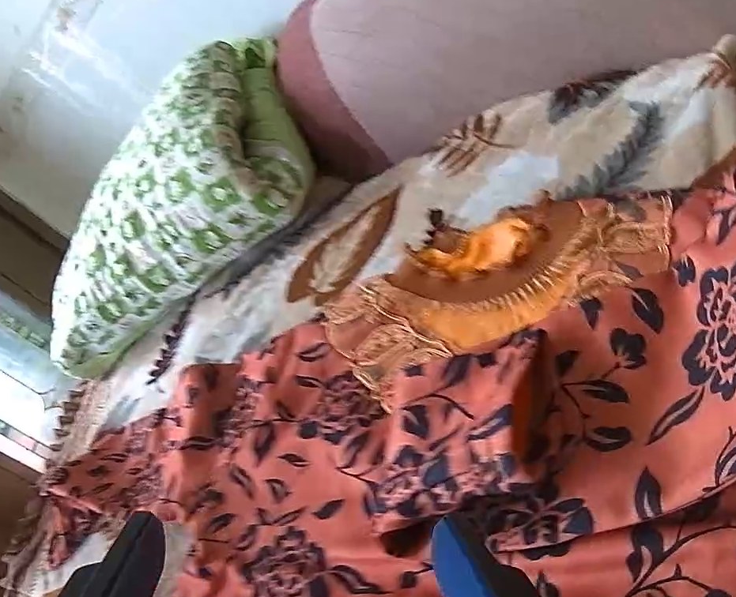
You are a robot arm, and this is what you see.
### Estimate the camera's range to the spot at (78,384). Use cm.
Looks like 75.4 centimeters.

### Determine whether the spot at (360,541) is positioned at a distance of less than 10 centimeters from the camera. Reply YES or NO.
NO.

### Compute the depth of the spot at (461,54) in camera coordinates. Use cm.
I'd estimate 50.2 centimeters.

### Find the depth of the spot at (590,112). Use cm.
41.4 centimeters from the camera.

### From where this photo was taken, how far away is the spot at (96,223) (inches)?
Its depth is about 24.9 inches.

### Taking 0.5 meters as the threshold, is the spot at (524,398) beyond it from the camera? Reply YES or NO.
NO.

